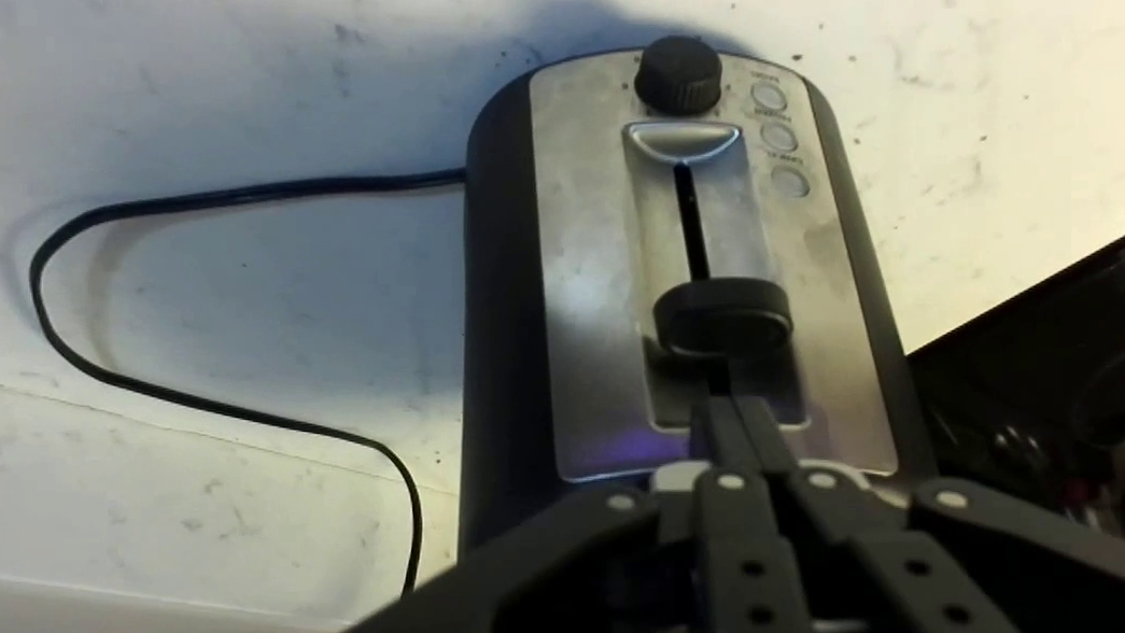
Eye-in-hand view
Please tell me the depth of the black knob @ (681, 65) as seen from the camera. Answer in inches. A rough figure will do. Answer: 10 inches
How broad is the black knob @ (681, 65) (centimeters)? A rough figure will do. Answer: 3 centimeters
